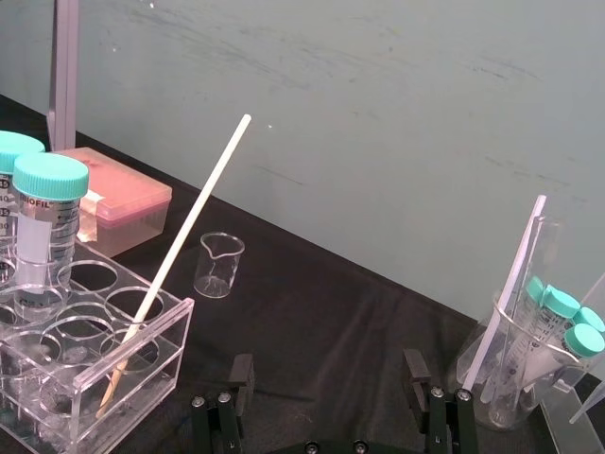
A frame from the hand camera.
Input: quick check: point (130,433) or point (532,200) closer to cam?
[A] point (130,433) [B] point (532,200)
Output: [A]
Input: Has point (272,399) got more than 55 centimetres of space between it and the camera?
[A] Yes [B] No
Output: [B]
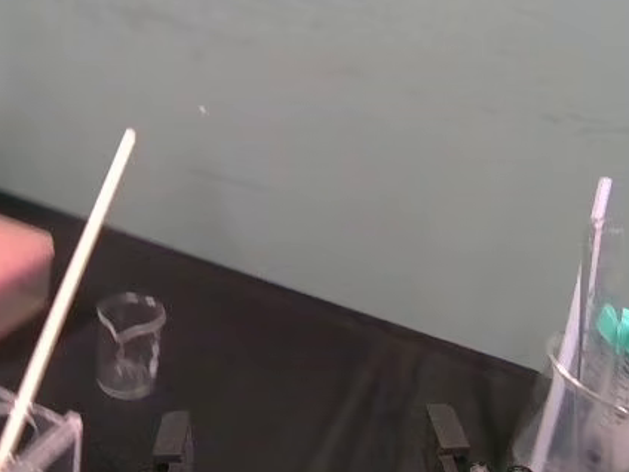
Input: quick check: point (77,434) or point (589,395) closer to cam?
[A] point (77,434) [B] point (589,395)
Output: [A]
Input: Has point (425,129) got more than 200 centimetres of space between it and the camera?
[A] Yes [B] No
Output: [B]
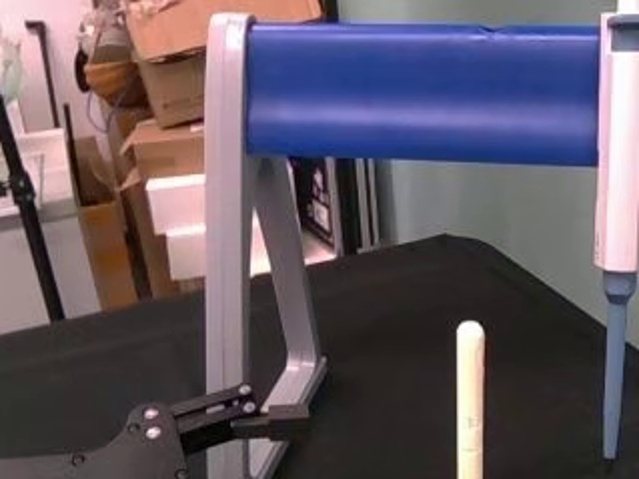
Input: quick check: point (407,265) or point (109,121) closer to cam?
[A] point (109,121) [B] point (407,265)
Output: [B]
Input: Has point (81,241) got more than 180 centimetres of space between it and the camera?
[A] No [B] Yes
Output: [A]
